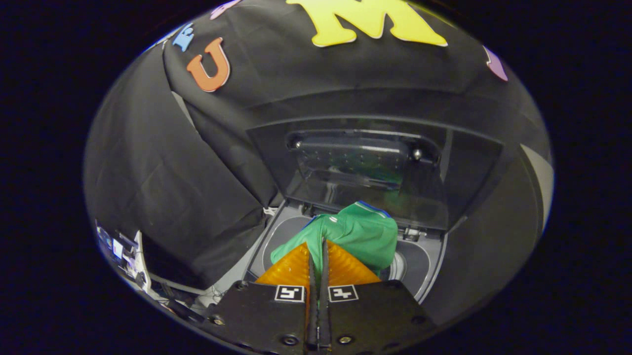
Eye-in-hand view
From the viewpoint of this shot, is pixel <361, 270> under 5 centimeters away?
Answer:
no
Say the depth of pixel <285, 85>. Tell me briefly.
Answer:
Measured from the camera, pixel <285, 85> is 41.1 centimeters away.
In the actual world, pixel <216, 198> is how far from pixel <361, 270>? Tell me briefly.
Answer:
distance from pixel <216, 198> to pixel <361, 270> is roughly 106.7 centimeters
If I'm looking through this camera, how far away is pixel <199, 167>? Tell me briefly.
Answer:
From the lens, pixel <199, 167> is about 73.0 centimeters away.
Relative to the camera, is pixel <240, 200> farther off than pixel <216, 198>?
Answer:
yes
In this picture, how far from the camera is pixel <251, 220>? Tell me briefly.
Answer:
Measured from the camera, pixel <251, 220> is 113.7 centimeters away.
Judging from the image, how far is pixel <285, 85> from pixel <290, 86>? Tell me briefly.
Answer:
A straight line from pixel <285, 85> to pixel <290, 86> would be 2.0 centimeters long.
